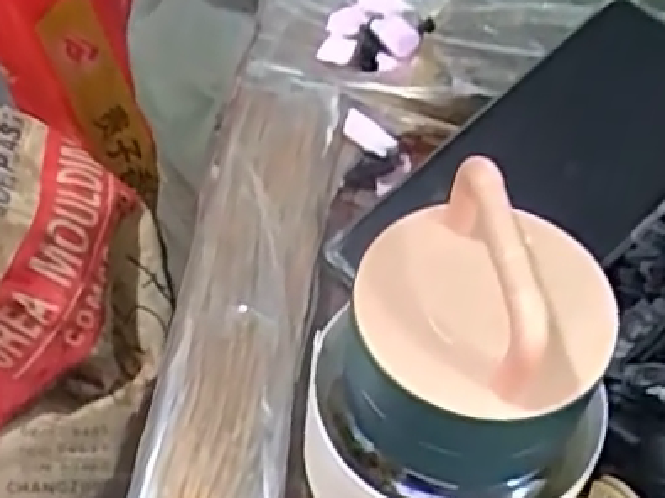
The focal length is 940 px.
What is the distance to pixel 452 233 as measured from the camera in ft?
0.753

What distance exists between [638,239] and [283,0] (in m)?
0.196

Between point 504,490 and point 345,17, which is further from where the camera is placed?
point 345,17

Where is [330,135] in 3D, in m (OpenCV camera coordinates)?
(-0.001, -0.046, 0.386)

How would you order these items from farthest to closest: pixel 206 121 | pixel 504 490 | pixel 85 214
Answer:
pixel 85 214 → pixel 206 121 → pixel 504 490

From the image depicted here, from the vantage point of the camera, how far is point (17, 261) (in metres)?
0.759

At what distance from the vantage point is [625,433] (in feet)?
0.989

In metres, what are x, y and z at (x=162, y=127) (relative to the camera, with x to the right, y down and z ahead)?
(-0.126, -0.090, 0.694)

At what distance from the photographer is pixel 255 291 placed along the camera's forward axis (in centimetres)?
32.8

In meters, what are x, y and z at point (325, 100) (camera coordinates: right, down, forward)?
(-0.003, -0.062, 0.394)

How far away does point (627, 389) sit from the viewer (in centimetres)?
30.8

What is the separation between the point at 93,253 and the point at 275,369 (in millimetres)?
520

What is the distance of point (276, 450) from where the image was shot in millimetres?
292

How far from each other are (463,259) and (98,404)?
670mm

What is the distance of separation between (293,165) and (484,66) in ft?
0.284

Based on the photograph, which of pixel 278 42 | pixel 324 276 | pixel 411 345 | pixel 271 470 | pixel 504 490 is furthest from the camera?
pixel 278 42

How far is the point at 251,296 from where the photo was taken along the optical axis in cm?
32.7

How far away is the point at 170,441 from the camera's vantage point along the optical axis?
29.2cm

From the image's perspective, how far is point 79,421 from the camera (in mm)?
834

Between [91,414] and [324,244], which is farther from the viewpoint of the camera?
[91,414]

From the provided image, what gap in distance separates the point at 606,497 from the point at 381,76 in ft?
0.642

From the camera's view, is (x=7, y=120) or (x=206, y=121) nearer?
(x=206, y=121)

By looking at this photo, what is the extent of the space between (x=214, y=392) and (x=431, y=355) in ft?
0.382
